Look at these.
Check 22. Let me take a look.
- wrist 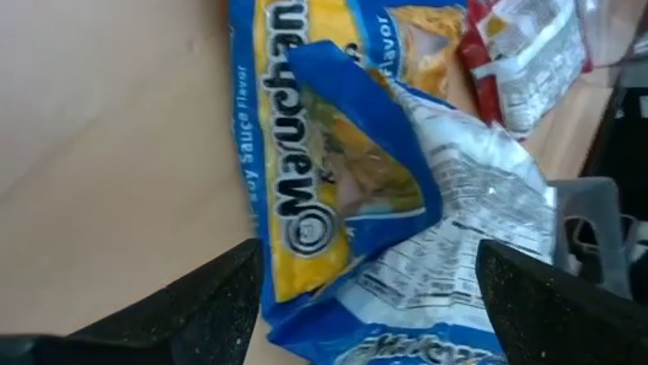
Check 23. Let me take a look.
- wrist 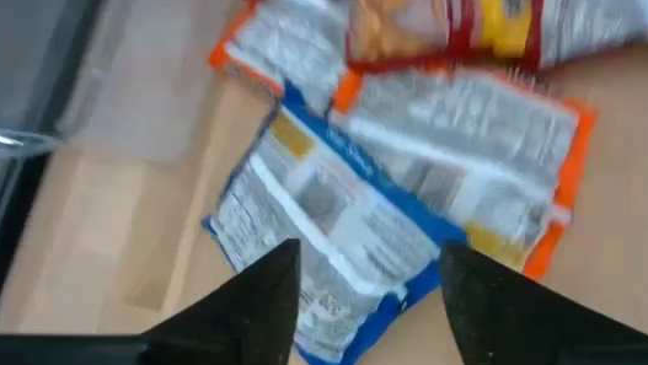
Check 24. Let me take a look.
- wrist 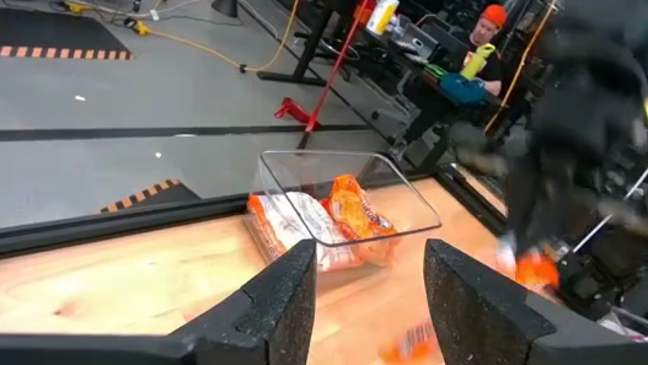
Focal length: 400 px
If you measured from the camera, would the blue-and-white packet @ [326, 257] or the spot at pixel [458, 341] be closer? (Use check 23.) Closer: the spot at pixel [458, 341]
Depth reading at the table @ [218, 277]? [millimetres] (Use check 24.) That's 433 mm.
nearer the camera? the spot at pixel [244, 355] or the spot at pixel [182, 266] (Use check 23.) The spot at pixel [244, 355] is the nearer one.
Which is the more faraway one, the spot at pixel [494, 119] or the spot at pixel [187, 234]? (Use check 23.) That would be the spot at pixel [187, 234].
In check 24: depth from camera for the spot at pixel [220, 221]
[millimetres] I'd estimate 493 mm.
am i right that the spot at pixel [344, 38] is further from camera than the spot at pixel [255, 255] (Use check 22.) Yes.
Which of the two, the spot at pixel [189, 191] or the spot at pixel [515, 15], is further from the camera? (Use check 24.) That would be the spot at pixel [515, 15].
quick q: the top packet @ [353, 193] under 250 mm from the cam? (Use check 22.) Yes.
